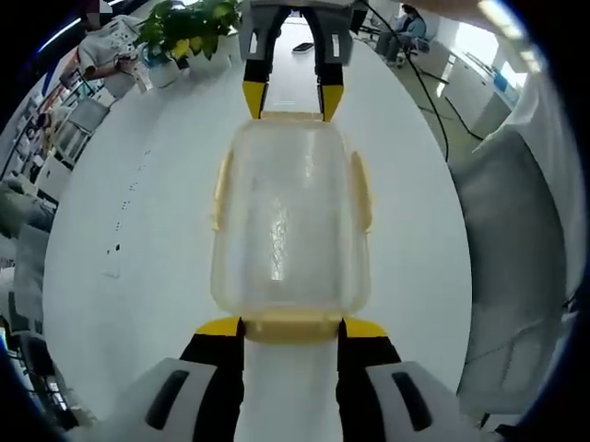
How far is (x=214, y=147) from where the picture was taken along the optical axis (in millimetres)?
297

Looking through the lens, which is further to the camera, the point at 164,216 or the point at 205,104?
the point at 205,104

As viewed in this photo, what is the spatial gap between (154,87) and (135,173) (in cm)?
52.4

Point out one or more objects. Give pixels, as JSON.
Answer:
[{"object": "potted plant", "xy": [189, 23]}, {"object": "round white table", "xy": [120, 239]}, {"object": "clear plastic food container", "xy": [290, 221]}]

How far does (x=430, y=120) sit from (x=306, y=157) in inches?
81.83

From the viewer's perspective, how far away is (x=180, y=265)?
227mm

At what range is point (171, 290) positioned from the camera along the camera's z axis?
0.21 meters

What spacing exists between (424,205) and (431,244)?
5.9cm

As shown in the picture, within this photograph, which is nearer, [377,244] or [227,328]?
[227,328]

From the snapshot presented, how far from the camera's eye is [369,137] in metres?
0.29

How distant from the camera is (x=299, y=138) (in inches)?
7.75

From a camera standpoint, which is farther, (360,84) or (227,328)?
(360,84)

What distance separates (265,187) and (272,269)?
7.6cm

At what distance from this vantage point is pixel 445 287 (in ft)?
0.65

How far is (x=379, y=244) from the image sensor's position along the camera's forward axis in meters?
0.23

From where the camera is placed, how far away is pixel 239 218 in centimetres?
17.4

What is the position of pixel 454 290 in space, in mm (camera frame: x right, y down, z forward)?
(227, 89, 193)

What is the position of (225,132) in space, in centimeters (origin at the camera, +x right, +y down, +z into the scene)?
(-12.2, -17.3, 31.0)
